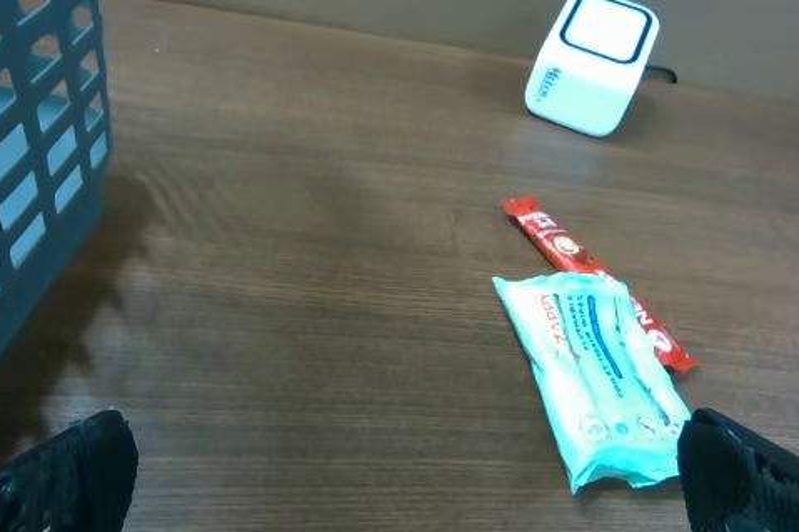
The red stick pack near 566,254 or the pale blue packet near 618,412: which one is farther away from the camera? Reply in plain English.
Between the red stick pack near 566,254 and the pale blue packet near 618,412, the one lying at greater depth is the red stick pack.

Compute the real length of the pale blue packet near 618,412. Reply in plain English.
The longest measurement of the pale blue packet near 618,412 is around 11.7 centimetres.

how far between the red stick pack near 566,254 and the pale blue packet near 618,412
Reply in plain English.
Between the red stick pack near 566,254 and the pale blue packet near 618,412, the distance is 12.3 centimetres.

